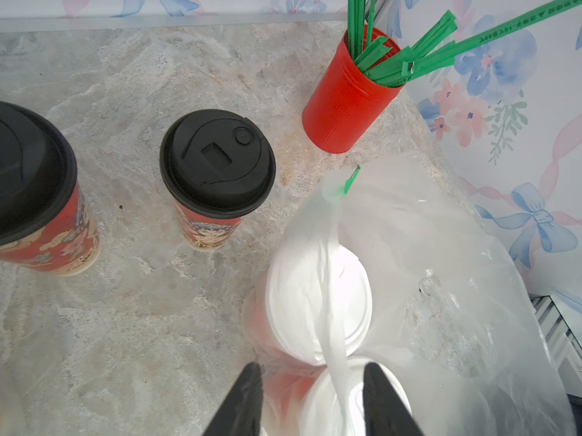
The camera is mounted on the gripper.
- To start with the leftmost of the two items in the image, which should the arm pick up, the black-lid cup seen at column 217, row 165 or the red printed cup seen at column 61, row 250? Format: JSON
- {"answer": "the red printed cup"}
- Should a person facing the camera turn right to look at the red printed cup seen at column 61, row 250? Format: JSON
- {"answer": "yes"}
